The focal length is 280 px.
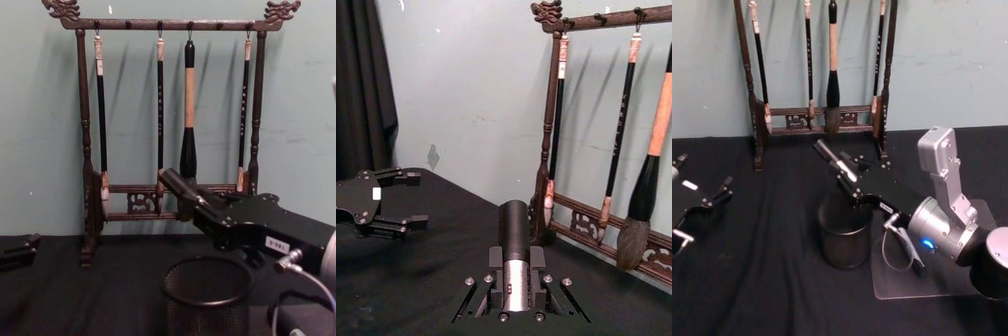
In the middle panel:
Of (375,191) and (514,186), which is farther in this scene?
(514,186)

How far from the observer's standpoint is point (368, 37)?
0.849 metres

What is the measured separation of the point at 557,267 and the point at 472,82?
1.350 ft

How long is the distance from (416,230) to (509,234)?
19.4 centimetres

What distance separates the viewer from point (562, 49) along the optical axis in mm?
329

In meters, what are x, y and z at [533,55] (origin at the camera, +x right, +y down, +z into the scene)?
(0.049, -0.190, 0.465)

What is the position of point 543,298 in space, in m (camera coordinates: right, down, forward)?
(0.020, 0.064, 0.135)

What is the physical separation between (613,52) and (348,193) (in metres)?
0.373

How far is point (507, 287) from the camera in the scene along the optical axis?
0.464 ft

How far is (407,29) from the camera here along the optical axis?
2.492ft

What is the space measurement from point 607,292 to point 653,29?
0.335m

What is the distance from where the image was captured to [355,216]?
0.291m

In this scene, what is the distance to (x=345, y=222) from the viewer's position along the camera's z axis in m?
0.305

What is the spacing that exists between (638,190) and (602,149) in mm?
120

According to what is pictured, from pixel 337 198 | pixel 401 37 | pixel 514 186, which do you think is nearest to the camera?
pixel 337 198

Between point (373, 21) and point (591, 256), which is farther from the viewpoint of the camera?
point (373, 21)

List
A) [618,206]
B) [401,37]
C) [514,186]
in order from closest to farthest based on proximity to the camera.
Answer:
[618,206] < [514,186] < [401,37]

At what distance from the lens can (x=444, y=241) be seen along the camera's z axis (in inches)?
18.28

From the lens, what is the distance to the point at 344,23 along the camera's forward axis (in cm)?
81.4

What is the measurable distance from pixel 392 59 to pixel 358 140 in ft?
0.938

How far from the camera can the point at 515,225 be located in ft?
0.538

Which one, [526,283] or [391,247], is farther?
[391,247]

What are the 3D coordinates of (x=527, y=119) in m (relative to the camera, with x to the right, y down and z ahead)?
(0.043, -0.088, 0.500)
